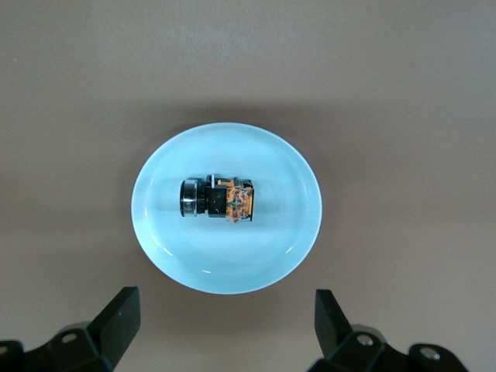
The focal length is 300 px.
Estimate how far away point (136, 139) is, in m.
0.28
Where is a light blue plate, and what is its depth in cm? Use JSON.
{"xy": [212, 255], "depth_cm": 32.8}
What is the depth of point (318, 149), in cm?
29.4
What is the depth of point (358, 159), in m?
0.30
